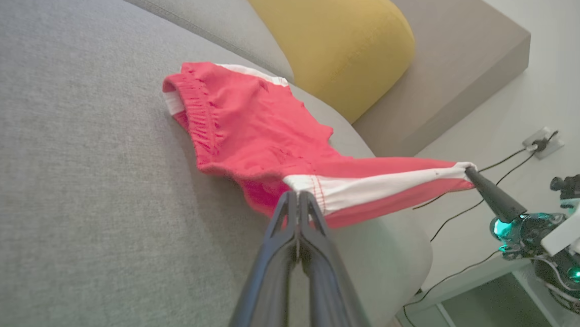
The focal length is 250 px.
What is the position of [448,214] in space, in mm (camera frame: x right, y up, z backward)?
(633, -203, -954)

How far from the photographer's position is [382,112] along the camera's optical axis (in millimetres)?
981

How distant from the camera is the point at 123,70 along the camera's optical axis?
21.3 centimetres

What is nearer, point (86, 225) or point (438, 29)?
point (86, 225)

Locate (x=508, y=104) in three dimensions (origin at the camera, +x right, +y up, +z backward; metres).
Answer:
(0.800, 0.216, -0.875)

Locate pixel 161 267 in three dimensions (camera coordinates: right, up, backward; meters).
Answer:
(-0.076, -0.061, -0.142)

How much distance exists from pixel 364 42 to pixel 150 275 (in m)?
0.80

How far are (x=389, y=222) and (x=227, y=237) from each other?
33.2cm

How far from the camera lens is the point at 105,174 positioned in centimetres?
15.1

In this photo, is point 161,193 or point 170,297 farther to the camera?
point 161,193

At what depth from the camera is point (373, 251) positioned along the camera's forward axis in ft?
1.09

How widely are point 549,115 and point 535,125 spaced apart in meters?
0.05

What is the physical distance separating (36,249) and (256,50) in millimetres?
656

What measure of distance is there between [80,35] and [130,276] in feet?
0.68

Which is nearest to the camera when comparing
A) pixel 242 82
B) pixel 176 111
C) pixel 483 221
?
pixel 176 111

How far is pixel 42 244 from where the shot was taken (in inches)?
4.43

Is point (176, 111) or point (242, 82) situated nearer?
point (176, 111)

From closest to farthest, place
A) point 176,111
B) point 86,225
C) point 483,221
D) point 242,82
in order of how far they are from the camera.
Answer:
point 86,225
point 176,111
point 242,82
point 483,221

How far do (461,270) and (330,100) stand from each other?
0.81 metres

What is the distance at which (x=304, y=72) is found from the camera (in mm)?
847

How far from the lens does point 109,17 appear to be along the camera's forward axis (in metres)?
0.26

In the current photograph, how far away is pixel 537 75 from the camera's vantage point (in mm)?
838

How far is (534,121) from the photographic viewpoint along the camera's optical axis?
81.6 centimetres
